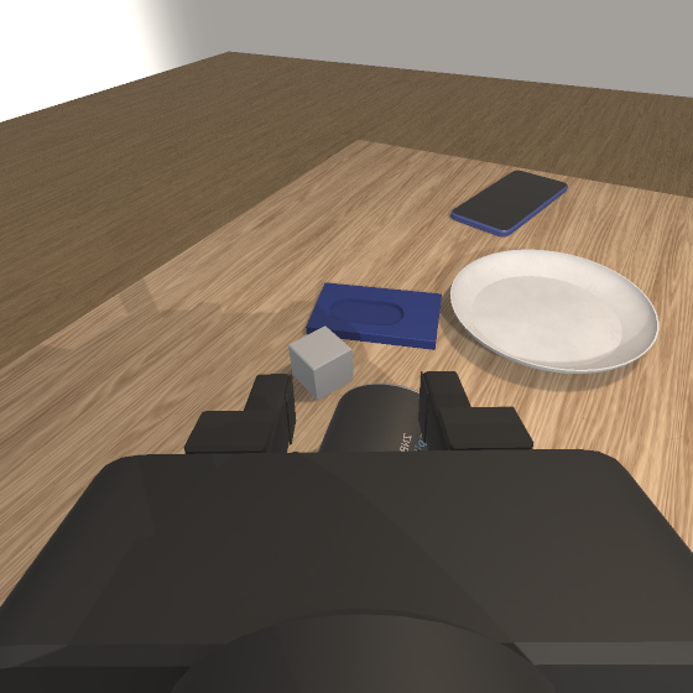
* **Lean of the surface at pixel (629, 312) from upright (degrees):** 59
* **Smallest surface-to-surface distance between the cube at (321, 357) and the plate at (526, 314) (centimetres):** 9.6
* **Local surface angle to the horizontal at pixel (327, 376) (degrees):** 90
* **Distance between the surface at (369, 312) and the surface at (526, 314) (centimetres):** 13.6
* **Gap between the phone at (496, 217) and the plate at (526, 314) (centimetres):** 6.2
